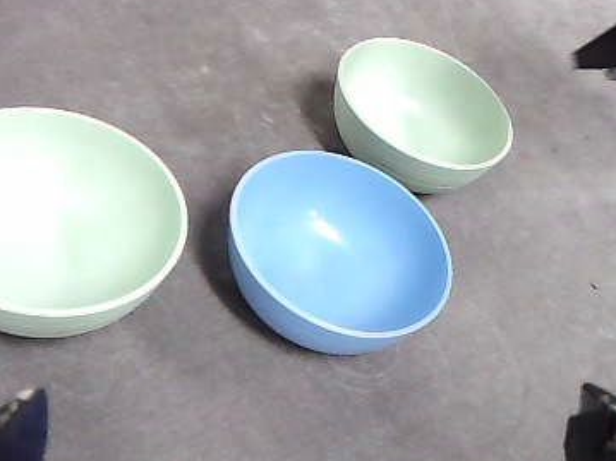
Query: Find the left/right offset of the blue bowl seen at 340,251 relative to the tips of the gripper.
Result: right by 0.7 in
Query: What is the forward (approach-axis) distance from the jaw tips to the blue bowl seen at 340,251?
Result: ~14.2 in
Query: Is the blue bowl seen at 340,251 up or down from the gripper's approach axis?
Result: down
